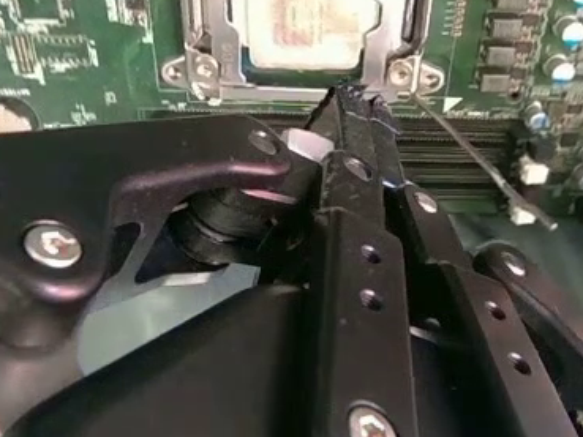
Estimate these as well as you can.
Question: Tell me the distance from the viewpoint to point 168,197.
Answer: 0.094 metres.

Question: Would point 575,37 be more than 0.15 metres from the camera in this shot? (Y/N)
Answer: Y.

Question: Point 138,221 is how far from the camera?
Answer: 0.091 metres.

